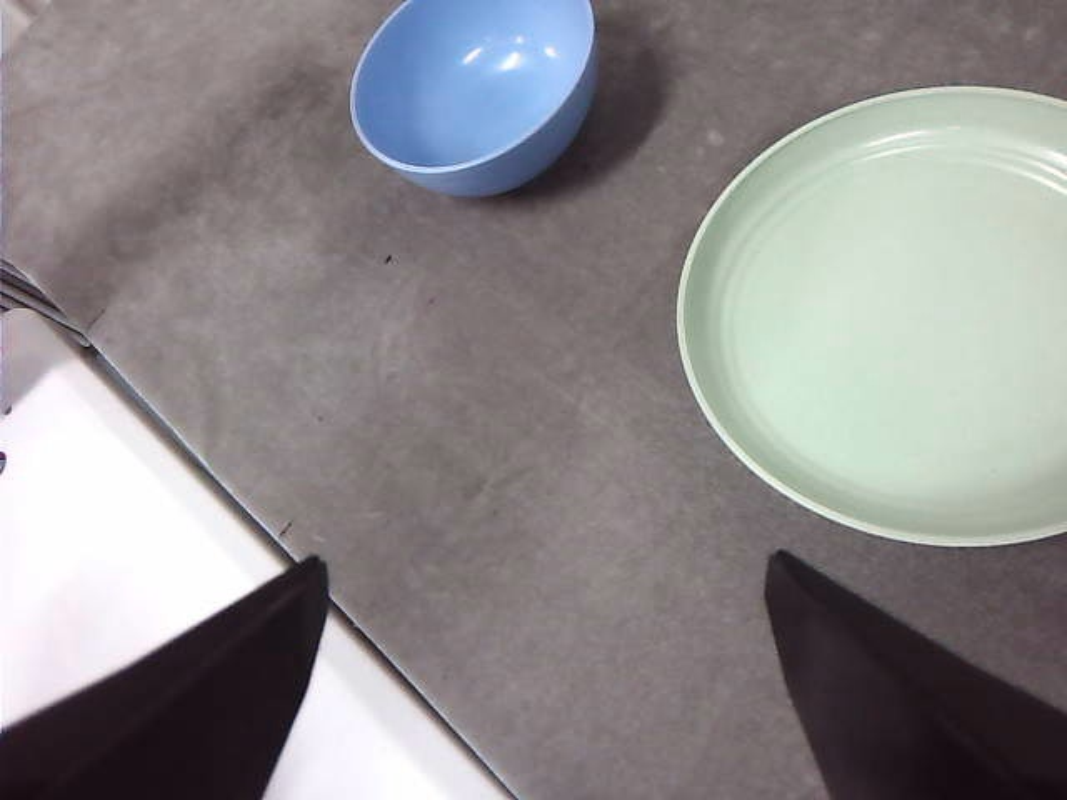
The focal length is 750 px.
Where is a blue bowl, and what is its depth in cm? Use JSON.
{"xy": [472, 90], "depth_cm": 45.0}
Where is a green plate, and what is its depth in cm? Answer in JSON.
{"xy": [872, 299], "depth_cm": 32.7}
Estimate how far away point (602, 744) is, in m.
0.300
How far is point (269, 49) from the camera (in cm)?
53.4
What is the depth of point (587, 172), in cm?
40.6
